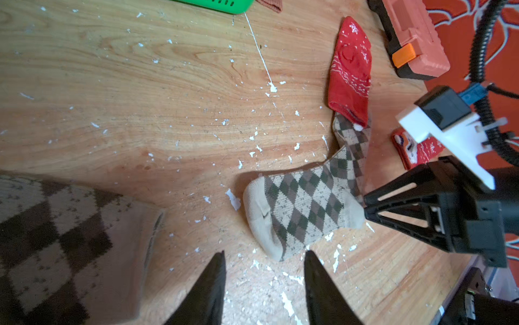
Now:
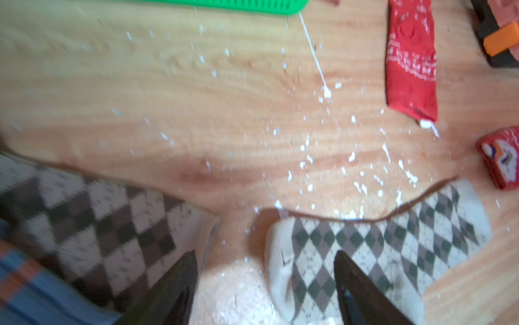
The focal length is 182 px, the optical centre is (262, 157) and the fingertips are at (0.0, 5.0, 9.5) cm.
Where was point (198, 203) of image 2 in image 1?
[140, 196]
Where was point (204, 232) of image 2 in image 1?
[148, 226]
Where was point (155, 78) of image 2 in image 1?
[82, 61]
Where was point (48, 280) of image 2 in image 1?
out of view
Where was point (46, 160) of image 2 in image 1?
out of view
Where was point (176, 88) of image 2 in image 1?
[109, 74]
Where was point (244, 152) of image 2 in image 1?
[192, 143]
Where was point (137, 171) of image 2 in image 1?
[58, 165]
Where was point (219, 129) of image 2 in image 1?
[163, 119]
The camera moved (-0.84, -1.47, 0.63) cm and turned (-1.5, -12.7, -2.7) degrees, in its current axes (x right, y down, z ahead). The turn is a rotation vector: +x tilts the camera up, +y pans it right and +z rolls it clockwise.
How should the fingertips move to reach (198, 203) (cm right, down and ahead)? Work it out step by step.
Same point in image 1: (140, 196)
Lens distortion: small
Without the rotation = (140, 196) rotated by (1.5, 12.7, 2.7) degrees = (191, 183)
Parallax in y = 183 - 203 = -20 px
Pixels from centre = 183 - 157 = 26 px
Depth = (focal length * move down - pixels from centre * move ahead) / parallax = (182 * (-1.47) - 26 * 0.63) / (-20) = (-267.54 - 16.38) / (-20) = -283.92 / (-20) = 14.2 cm
Right of the camera ≈ -5.0 cm
Down from the camera ≈ 3.4 cm
Offset = (right, down, depth) - fingertips = (-5.0, 3.4, 14.2) - (0.0, 5.0, 9.5) = (-5.0, -1.6, 4.7) cm
Would the fingertips close on that exact spot? no
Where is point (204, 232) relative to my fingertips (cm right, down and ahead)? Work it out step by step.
Same point in image 1: (148, 226)
Lens distortion: small
Without the rotation = (148, 226) rotated by (1.5, 12.7, 2.7) degrees = (196, 210)
Parallax in y = 210 - 232 = -22 px
Pixels from centre = 210 - 157 = 53 px
Depth = (focal length * move down - pixels from centre * move ahead) / parallax = (182 * (-1.47) - 53 * 0.63) / (-22) = (-267.54 - 33.39) / (-22) = -300.93 / (-22) = 13.7 cm
Right of the camera ≈ -4.3 cm
Down from the camera ≈ 5.3 cm
Offset = (right, down, depth) - fingertips = (-4.3, 5.3, 13.7) - (0.0, 5.0, 9.5) = (-4.3, 0.3, 4.2) cm
Would the fingertips close on that exact spot? no
